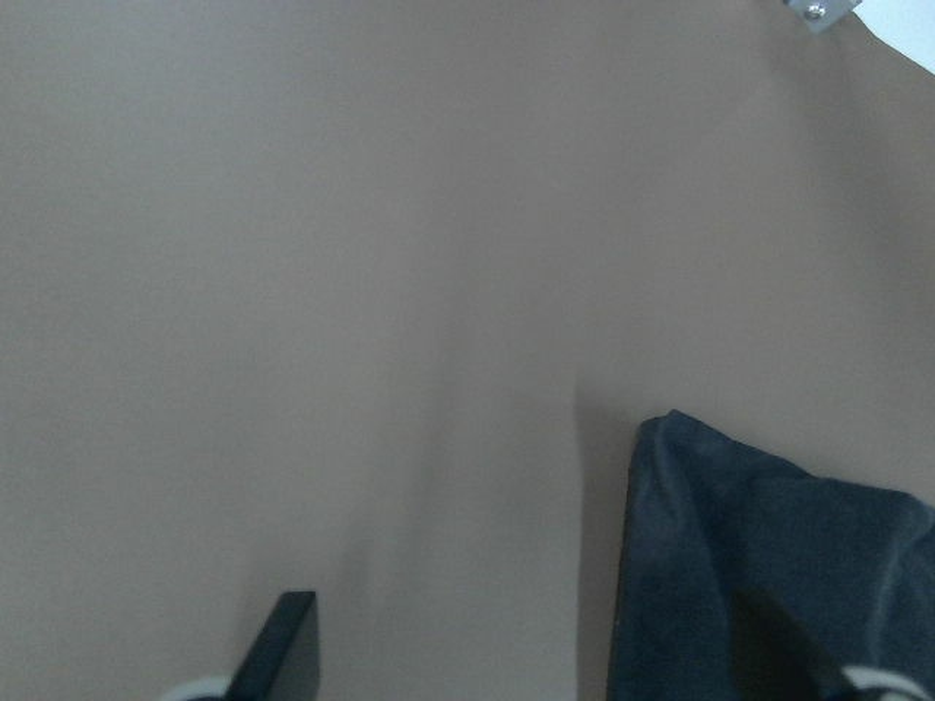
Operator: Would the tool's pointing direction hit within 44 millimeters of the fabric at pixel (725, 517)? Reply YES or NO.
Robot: NO
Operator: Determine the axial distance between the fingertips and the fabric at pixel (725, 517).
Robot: The fabric at pixel (725, 517): 83 millimeters.
